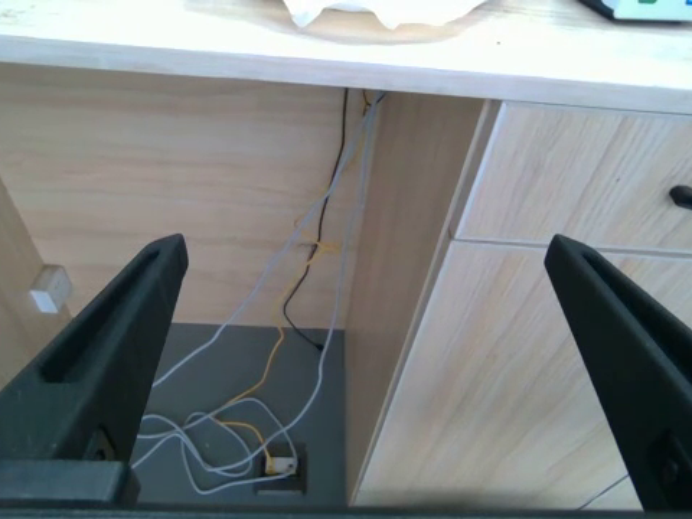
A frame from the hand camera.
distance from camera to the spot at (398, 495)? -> approx. 0.853 meters
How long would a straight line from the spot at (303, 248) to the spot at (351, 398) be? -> approx. 0.352 meters
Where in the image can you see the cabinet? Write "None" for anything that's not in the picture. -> (552, 332)
